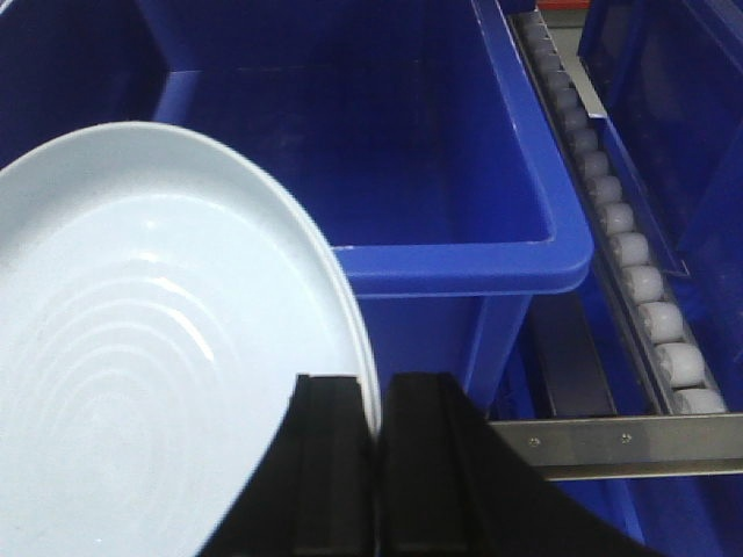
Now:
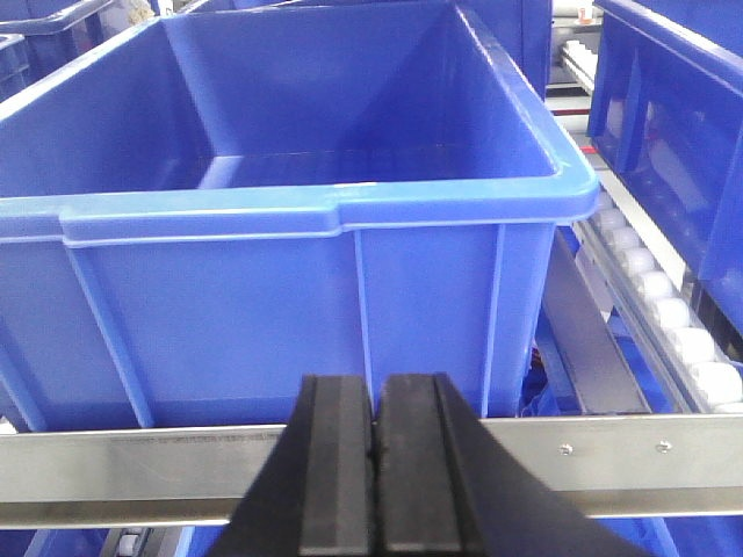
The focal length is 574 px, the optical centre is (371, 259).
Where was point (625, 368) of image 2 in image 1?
[595, 362]
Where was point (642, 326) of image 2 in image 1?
[615, 291]
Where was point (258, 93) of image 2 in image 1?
[213, 1]
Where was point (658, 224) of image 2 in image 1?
[643, 174]
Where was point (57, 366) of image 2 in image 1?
hidden
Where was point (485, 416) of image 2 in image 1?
hidden
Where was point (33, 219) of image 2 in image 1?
out of view
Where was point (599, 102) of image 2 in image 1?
[595, 18]
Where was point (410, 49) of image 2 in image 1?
out of view
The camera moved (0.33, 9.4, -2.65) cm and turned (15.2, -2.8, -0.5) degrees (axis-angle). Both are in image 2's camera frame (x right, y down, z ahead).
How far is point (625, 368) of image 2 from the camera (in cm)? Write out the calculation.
Match in image 1: (595, 362)
Lens distortion: small
With the camera's turn undone = (595, 362) rotated by (-15.2, 2.8, 0.5) degrees = (649, 538)
Disparity in y = 538 - 368 = 170 px
Pixels from centre = 538 - 259 = 279 px
Depth = (focal length * move down - pixels from centre * move ahead) / disparity = (574 * 9.4 - 279 * (-2.65)) / 170 = (5395.6 - (-739.35)) / 170 = 6134.95 / 170 = 36.1 cm
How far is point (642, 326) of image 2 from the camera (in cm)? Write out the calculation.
Match in image 1: (615, 291)
Lens distortion: small
With the camera's turn undone = (615, 291) rotated by (-15.2, 2.8, 0.5) degrees = (662, 455)
Disparity in y = 455 - 326 = 129 px
Pixels from centre = 455 - 259 = 196 px
Depth = (focal length * move down - pixels from centre * move ahead) / disparity = (574 * 9.4 - 196 * (-2.65)) / 129 = (5395.6 - (-519.4)) / 129 = 5915 / 129 = 45.9 cm
